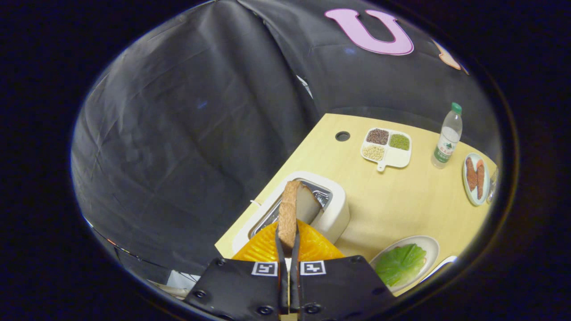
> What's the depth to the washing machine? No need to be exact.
I don't see the washing machine anywhere in the frame.
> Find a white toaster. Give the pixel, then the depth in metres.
[332, 210], 0.18 m
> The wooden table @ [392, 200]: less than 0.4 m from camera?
Yes.
